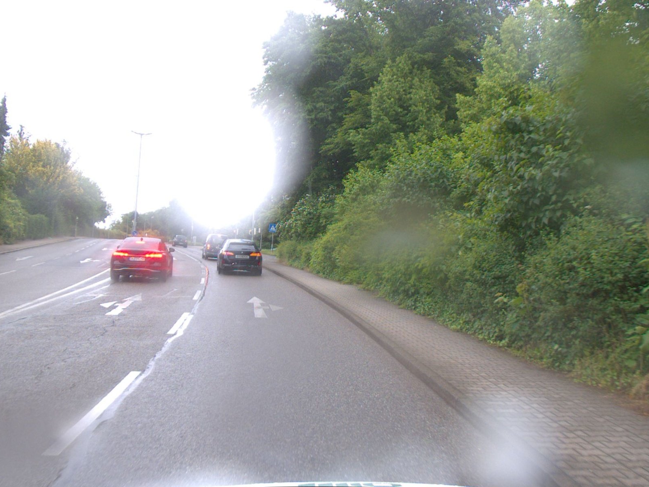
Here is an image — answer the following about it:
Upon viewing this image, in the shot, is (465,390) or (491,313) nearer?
(465,390)

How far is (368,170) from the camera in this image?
29.4 m

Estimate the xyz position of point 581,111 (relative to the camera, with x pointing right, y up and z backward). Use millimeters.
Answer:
(3400, 1662, -8717)

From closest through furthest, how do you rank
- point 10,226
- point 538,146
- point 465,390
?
point 465,390 → point 538,146 → point 10,226

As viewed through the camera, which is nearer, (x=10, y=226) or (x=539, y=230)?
(x=539, y=230)

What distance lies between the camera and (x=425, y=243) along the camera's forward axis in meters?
13.1

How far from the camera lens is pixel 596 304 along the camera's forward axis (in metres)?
7.35

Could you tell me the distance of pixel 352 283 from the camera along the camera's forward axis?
22488mm

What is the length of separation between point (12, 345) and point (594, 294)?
7.72 metres

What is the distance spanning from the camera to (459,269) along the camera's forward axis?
11463 millimetres

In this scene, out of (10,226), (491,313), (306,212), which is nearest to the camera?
(491,313)

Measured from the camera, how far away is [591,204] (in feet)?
28.0

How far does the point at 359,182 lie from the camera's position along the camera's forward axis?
97.3ft

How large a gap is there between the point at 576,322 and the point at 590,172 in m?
2.14

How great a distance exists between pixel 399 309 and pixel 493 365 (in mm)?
6274

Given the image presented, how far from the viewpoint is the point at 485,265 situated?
34.7ft

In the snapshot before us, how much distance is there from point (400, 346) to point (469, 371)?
5.91ft

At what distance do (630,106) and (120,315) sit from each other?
374 inches

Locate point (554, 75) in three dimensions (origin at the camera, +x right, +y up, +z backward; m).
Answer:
(3.90, 2.71, -11.13)

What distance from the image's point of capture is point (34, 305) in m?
14.3

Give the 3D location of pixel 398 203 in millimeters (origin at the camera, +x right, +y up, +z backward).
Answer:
(1790, 911, -15755)

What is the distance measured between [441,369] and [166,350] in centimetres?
377

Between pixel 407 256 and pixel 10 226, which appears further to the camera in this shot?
pixel 10 226
